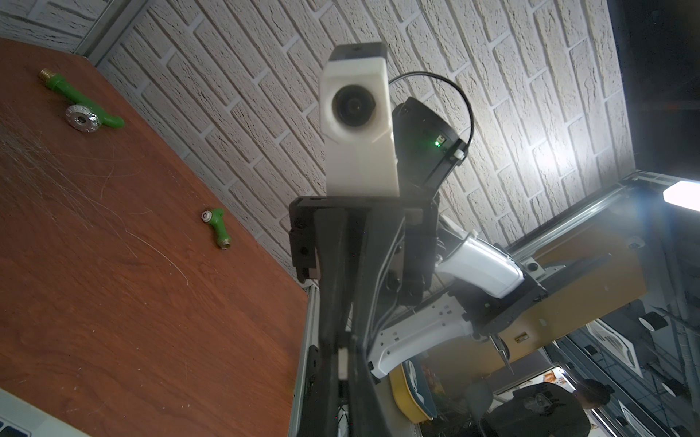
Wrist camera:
(1) Can you estimate how far point column 508, row 36 is from point column 441, row 295, in centimetres? Answer in JSON.
Solution: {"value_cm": 53.2}
(2) Tell me the depth offset from point column 60, row 282 to point column 441, row 295. In centimetres, please. Answer in JSON.
Solution: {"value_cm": 17.6}
(3) What depth would a depth sensor at the camera report for point column 508, row 36, in centimetres? Answer in JSON.
Solution: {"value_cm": 52.5}
(4) Estimate depth: point column 522, row 94. In centimetres, please. Answer in JSON.
Solution: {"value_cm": 56.9}
(5) checking depth order, point column 221, row 315 or point column 570, row 162 nearer the camera? Answer in JSON.
Solution: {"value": "point column 221, row 315"}
(6) Can you tell how far point column 269, row 149 is from the camera, in centimetres? Answer in JSON.
Solution: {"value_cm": 61.1}
(7) Find the distance between point column 570, row 162 and point column 522, row 94. In centimetres, please. Answer in JSON.
Solution: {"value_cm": 22.7}
